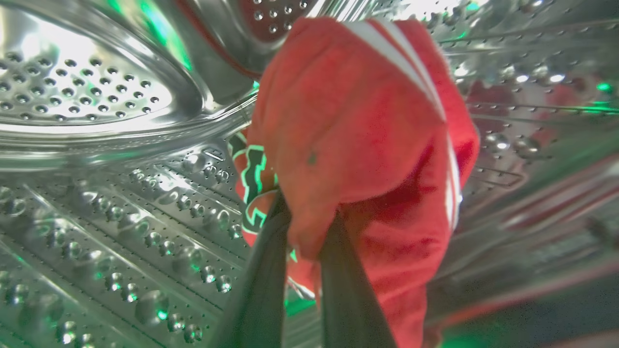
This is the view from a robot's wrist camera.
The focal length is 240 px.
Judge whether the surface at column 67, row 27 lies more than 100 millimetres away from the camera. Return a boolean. true
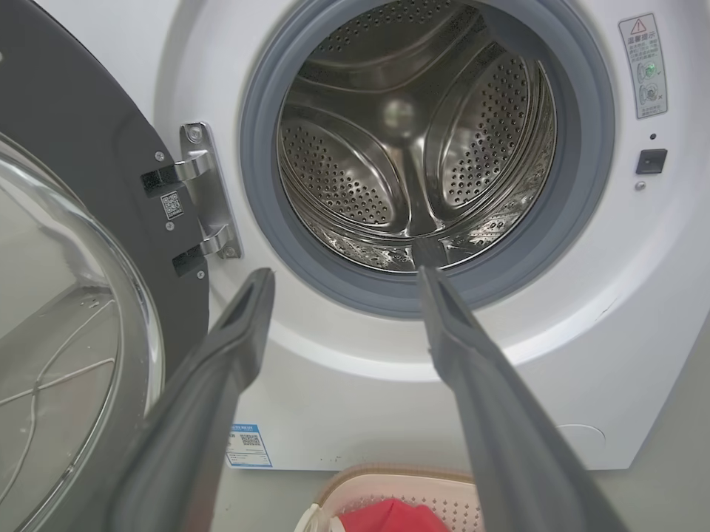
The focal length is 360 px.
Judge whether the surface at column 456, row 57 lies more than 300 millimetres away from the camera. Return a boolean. true
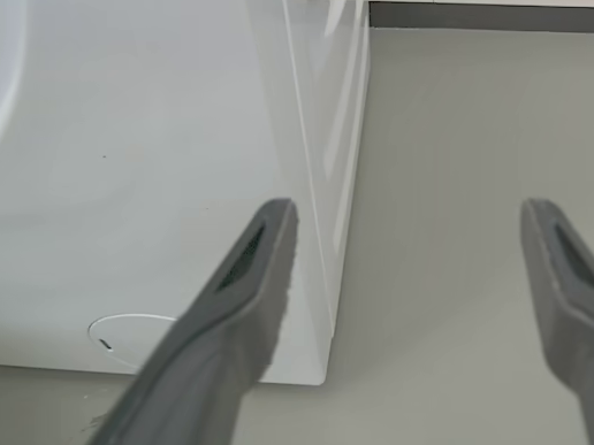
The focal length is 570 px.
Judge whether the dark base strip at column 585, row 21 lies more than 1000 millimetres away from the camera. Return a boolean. false
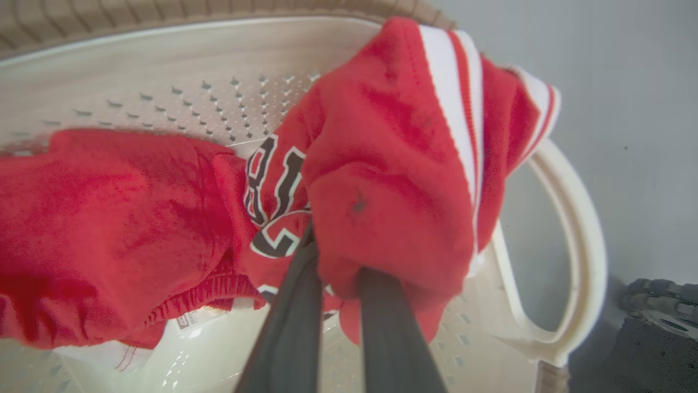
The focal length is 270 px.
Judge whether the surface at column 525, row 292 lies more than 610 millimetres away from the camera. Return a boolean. false
